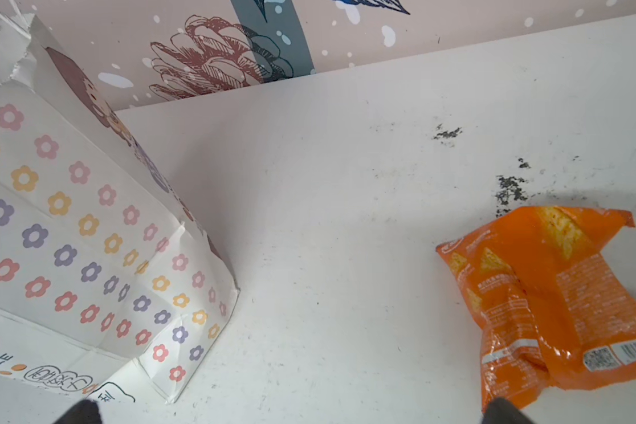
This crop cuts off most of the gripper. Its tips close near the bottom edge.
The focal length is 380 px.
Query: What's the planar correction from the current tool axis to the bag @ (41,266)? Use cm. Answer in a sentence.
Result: Aligning the claw with the bag @ (41,266) in the gripper's own frame takes 14.6 centimetres to the left and 4.8 centimetres down.
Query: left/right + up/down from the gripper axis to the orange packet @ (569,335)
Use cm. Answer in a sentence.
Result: In the gripper's own frame, pointing the fingers straight at the orange packet @ (569,335) calls for a shift of 16.8 centimetres to the right and 8.4 centimetres down.
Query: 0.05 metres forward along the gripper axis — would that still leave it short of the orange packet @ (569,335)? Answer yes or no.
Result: yes
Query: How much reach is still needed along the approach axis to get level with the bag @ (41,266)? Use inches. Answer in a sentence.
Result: Counting only the direction the gripper points, the bag @ (41,266) is ahead of the jaw tips by 4.9 inches.
